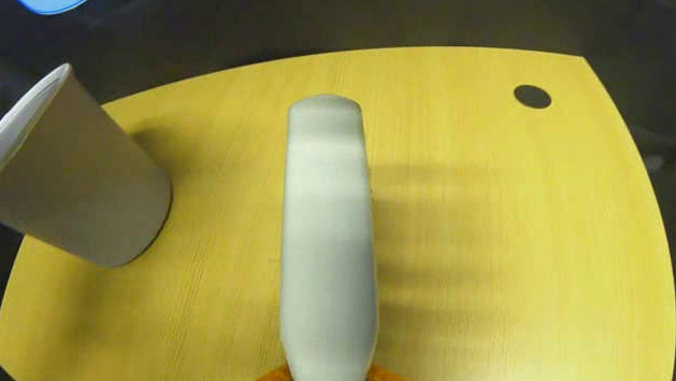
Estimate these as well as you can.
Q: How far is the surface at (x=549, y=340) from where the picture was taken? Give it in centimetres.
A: It's about 20.7 centimetres away.
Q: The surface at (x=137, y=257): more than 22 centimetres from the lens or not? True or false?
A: true
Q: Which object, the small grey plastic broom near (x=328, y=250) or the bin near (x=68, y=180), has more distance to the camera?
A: The bin.
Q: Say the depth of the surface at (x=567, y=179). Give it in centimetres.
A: That's 28.0 centimetres.
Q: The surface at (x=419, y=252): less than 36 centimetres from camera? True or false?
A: true
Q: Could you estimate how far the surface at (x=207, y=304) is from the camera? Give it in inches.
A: That's 11.1 inches.
